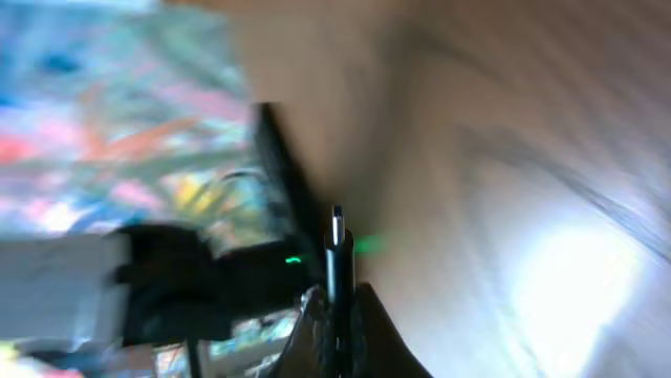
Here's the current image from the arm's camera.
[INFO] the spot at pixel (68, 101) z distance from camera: 69.8 cm
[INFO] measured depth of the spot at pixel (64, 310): 19.9 cm
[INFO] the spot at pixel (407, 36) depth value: 20.2 cm
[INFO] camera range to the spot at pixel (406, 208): 21.8 cm
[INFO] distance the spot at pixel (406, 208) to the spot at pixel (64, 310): 21.5 cm
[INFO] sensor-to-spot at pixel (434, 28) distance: 18.3 cm
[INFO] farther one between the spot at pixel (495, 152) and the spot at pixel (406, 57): the spot at pixel (406, 57)
